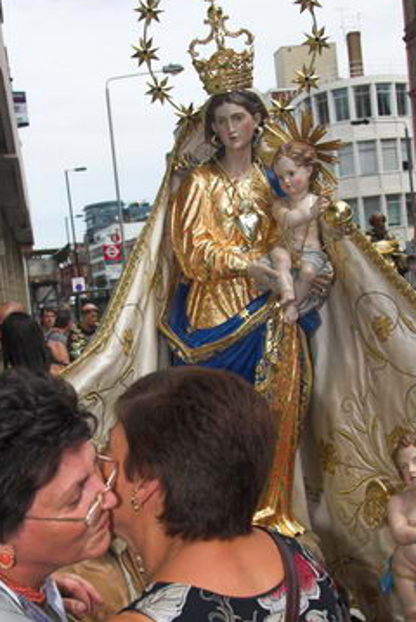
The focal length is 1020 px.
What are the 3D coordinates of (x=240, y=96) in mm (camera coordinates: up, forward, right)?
(870, 4220, 129)

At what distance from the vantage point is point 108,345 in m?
4.19

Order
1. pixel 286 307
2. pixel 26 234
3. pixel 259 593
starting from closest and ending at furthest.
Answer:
pixel 259 593
pixel 286 307
pixel 26 234

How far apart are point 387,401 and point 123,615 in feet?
9.26

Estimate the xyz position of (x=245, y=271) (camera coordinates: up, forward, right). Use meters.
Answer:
(0.16, 4.13, 0.15)

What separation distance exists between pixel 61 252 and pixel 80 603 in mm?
39827

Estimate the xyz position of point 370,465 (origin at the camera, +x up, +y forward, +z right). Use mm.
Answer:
(-635, 4186, 668)

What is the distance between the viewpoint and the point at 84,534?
1692mm

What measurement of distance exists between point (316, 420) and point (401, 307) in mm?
635

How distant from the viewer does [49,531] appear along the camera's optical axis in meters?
1.67

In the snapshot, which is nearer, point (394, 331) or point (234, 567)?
point (234, 567)

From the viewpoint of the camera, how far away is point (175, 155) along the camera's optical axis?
441cm

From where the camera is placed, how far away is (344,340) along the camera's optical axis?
4338 mm

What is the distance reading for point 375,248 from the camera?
13.7 feet

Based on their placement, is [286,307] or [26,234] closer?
[286,307]

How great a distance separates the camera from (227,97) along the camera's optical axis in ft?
13.8

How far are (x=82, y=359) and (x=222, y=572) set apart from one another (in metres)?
2.56

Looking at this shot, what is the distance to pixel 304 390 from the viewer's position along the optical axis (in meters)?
4.23

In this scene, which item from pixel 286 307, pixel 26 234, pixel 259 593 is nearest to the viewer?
pixel 259 593

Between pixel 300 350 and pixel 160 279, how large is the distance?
27.3 inches

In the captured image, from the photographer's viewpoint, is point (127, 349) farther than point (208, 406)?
Yes

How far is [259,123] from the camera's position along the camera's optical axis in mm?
4318

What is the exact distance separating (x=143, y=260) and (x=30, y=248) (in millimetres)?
34799
